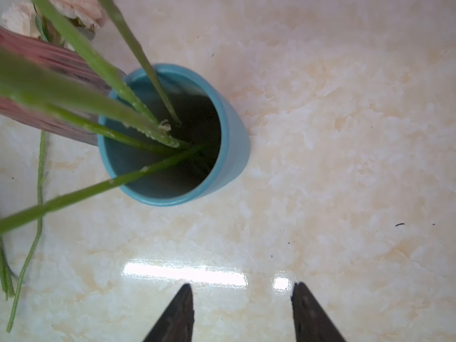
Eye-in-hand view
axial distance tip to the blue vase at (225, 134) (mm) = 55
